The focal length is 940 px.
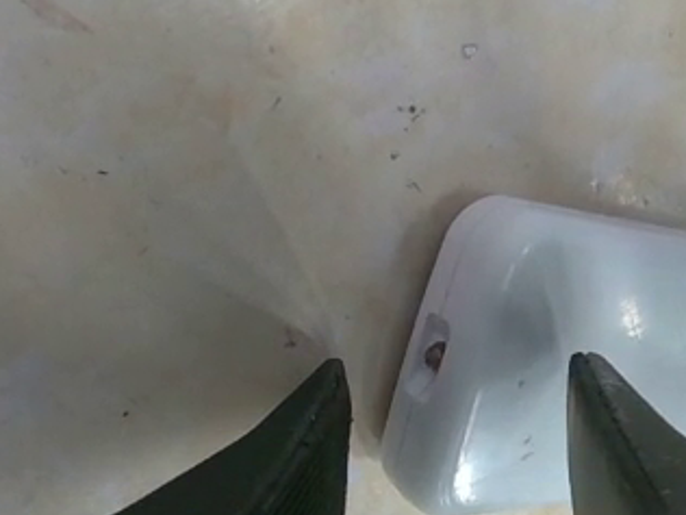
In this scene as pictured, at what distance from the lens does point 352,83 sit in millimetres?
136

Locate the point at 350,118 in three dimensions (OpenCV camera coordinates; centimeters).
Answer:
(0.2, -2.0, 13.8)

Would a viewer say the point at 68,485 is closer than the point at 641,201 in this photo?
Yes

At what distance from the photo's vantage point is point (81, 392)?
13.1cm

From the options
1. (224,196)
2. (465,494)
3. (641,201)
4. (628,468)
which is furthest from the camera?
(641,201)

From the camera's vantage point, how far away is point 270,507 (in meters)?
0.088

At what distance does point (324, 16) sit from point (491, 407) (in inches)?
2.67

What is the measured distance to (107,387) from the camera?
0.435 feet

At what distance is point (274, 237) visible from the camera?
0.454ft

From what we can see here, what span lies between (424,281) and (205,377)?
0.040 metres

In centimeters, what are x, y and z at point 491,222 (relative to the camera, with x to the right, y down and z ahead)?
(2.4, -0.5, 14.7)

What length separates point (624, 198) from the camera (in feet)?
0.580

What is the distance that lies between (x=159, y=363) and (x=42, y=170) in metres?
0.033

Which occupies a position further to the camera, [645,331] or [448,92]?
[645,331]

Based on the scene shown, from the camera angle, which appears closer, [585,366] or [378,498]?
[585,366]

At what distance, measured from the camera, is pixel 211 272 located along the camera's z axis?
0.135 meters

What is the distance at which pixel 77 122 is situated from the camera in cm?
11.8

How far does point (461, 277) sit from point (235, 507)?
2.70 inches

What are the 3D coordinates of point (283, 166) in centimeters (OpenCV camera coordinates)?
(-0.8, -1.3, 13.5)

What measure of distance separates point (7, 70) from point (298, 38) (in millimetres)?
37

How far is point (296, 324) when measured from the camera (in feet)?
0.478

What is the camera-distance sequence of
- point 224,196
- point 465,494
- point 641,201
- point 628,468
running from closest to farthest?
point 628,468 < point 224,196 < point 465,494 < point 641,201

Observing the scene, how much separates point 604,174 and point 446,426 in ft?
0.187
